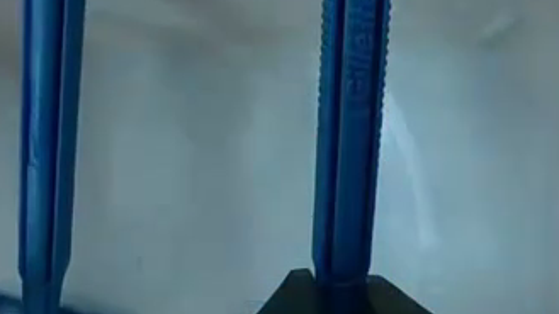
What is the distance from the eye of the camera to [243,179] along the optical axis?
15.7 centimetres

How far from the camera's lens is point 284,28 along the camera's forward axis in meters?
0.162

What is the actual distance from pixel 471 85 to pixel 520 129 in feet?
0.063

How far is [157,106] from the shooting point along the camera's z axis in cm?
15.8

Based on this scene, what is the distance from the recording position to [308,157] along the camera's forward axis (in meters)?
0.158

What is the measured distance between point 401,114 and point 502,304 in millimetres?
62

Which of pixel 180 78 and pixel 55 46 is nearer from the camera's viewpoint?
pixel 55 46

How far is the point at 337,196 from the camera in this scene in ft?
0.292

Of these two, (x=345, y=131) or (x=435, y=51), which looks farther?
(x=435, y=51)

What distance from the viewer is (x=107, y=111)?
157mm

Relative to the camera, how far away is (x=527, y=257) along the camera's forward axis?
0.156 meters

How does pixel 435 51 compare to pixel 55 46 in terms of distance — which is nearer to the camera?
pixel 55 46

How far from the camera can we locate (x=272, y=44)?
16.1cm

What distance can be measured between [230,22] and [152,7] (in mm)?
23

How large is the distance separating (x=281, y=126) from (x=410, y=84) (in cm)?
3.9

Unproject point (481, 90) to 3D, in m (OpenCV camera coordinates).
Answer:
(0.059, -0.019, 0.161)

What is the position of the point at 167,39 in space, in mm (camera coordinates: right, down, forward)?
(-32, -33, 160)
